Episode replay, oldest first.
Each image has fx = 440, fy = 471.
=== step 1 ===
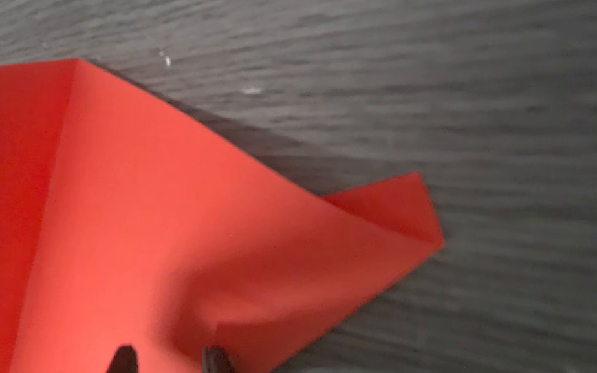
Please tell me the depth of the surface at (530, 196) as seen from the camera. Approximately 7.3 cm.
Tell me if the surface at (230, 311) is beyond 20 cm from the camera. no
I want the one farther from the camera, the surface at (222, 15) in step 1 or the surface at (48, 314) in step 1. The surface at (48, 314) in step 1 is deeper.
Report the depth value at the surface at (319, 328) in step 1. Approximately 8.8 cm.
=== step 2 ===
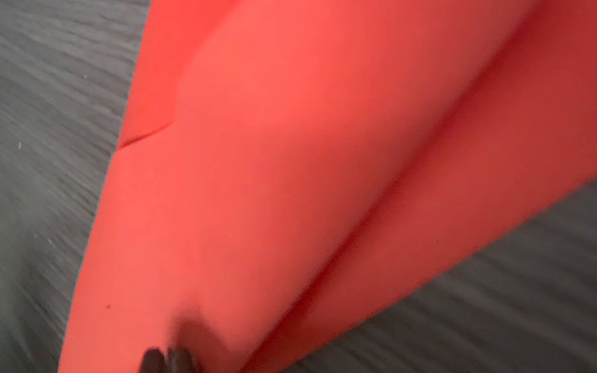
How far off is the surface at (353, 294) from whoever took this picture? It's 7.9 cm away.
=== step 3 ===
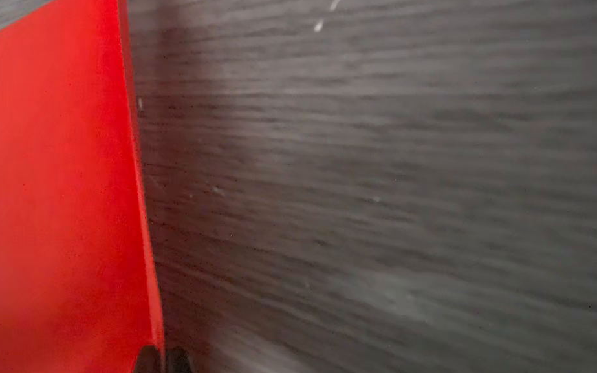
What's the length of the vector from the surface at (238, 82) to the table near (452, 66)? Somewhere around 4.1 cm.
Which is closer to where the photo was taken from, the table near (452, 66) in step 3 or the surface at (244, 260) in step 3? That's the table near (452, 66) in step 3.
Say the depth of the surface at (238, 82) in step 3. I'd say 9.4 cm.
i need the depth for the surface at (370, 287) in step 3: Depth: 9.2 cm.
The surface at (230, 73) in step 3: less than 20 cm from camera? yes
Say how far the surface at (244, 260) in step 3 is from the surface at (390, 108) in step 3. Estimated: 4.8 cm.
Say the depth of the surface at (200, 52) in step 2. Close to 8.2 cm.
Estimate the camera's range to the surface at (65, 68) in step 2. Approximately 10.8 cm.
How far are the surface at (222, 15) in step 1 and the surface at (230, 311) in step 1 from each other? About 5.6 cm apart.
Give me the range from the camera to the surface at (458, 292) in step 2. 7.3 cm or so.
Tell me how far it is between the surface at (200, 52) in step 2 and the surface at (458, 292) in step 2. My estimate is 5.6 cm.
